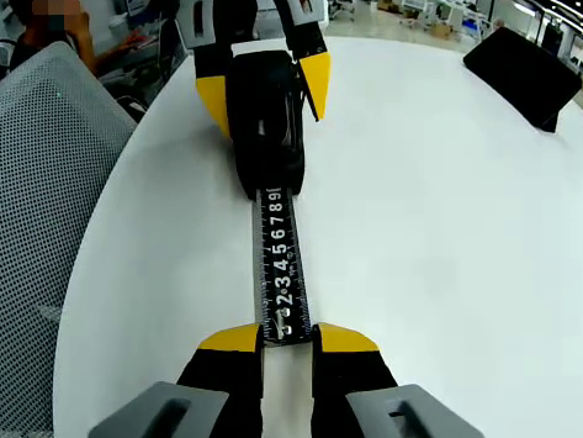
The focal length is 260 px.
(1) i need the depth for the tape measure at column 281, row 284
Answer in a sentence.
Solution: In this image, the depth of the tape measure at column 281, row 284 is roughly 13 centimetres.
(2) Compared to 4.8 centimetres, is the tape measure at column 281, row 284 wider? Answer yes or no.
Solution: No.
